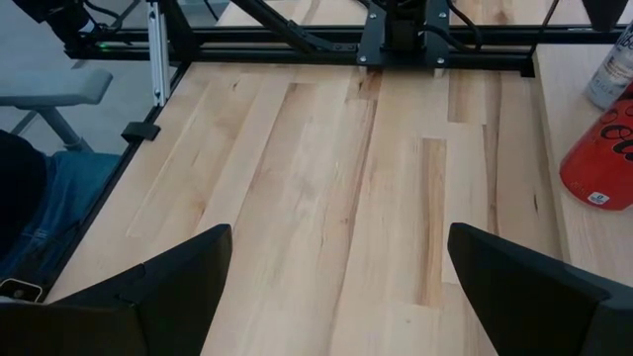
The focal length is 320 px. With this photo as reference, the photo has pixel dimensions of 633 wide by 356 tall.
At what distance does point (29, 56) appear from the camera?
2.098 m

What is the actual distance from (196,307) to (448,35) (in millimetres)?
478

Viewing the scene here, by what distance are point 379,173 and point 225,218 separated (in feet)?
0.636

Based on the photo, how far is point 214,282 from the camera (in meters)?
0.090

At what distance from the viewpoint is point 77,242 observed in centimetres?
40.2

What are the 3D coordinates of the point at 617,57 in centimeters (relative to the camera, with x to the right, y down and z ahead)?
(28.6, -11.4, 29.7)

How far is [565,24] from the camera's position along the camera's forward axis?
44.2 centimetres

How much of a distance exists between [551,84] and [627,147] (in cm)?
15.7

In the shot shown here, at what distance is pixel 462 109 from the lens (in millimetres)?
417

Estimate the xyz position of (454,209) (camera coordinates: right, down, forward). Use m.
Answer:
(0.154, 0.032, 0.347)

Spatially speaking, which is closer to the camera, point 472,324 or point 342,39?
point 472,324

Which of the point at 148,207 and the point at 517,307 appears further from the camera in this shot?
the point at 148,207

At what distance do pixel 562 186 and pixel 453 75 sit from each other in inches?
8.75

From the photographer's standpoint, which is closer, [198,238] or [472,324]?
[198,238]

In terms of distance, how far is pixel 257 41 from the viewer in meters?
0.554

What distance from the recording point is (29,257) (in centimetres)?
36.6

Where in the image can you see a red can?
(604, 148)

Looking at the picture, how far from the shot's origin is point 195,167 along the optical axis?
43.7cm
